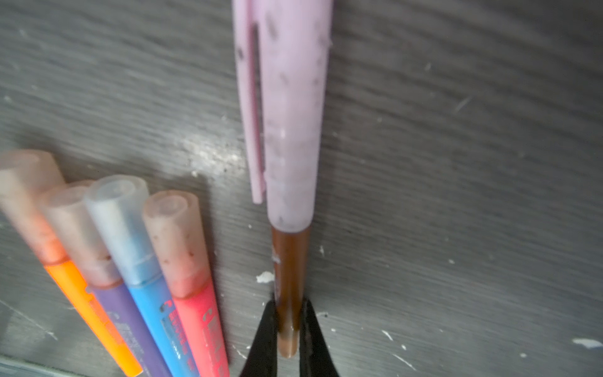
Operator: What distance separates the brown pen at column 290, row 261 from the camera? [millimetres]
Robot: 67 millimetres
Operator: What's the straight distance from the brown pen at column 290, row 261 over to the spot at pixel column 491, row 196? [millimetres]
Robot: 61 millimetres
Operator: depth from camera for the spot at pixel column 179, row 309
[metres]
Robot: 0.083 metres
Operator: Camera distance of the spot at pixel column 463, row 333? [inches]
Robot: 3.7 inches
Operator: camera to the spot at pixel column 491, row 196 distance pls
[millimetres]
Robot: 60 millimetres
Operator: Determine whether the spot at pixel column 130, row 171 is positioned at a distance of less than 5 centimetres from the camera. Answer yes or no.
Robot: no
